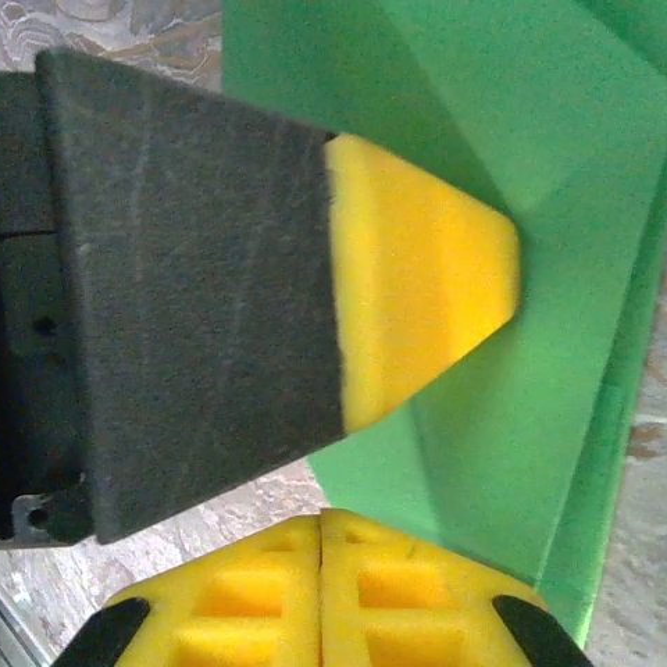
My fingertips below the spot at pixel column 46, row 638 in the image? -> no
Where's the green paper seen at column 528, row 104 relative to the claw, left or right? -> right
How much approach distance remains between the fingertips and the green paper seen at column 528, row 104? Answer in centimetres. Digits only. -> 2.4
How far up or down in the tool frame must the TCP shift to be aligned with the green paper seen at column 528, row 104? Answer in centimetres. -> 6.8 up
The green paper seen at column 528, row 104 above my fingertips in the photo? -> yes
